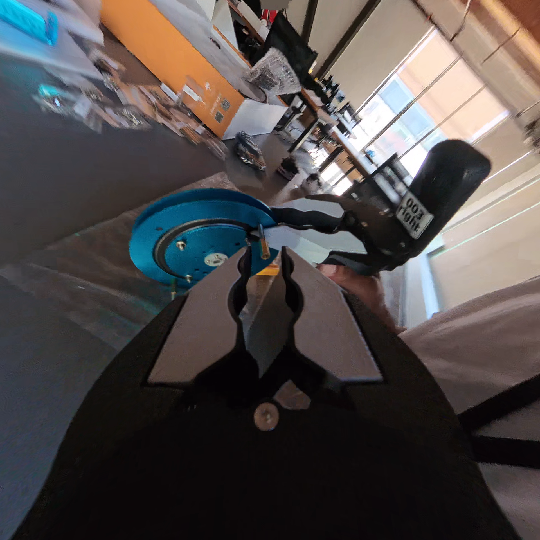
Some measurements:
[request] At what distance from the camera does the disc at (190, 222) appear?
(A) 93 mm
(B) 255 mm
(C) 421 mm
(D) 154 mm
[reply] (D)
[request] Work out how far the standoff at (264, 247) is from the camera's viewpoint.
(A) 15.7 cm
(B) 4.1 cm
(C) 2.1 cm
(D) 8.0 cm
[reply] (A)
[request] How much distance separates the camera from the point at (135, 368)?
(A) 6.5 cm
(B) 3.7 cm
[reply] (A)
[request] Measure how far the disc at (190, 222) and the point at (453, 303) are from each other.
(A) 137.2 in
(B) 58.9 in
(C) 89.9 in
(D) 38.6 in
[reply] (A)
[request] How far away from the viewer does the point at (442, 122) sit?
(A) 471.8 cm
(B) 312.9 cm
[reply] (A)
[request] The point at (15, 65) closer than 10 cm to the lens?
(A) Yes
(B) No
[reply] (B)
